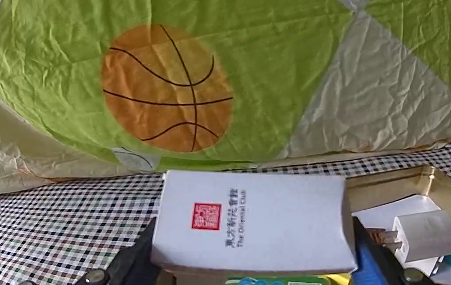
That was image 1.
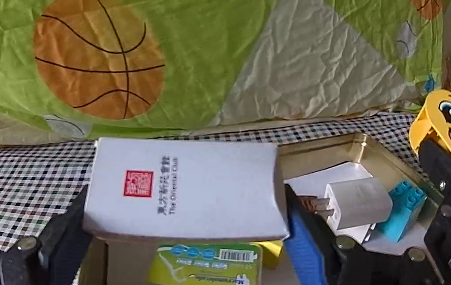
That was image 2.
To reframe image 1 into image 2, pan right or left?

right

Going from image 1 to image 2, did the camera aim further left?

no

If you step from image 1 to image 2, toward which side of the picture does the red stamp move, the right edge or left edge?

left edge

